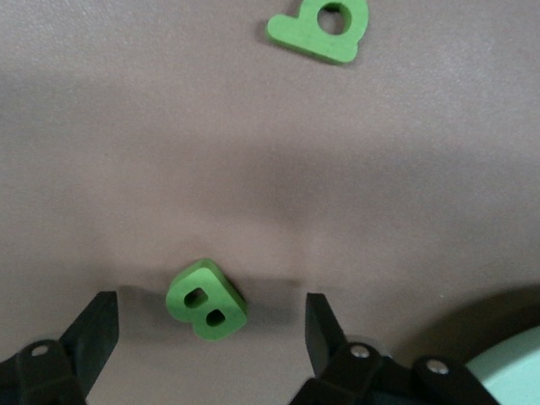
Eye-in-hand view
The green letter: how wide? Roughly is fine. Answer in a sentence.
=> The width of the green letter is 0.03m.
